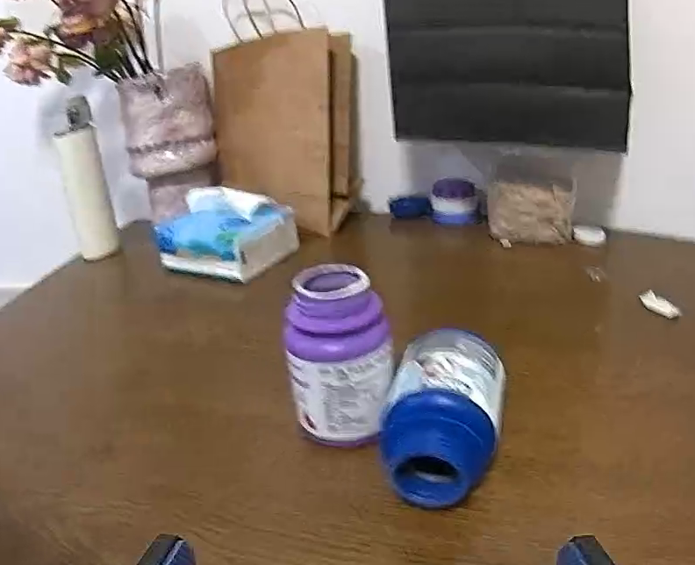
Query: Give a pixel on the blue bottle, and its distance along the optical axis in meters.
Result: (444, 416), 0.254 metres
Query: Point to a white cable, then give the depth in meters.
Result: not in this picture
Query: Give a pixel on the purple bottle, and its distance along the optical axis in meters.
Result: (337, 369), 0.294 metres
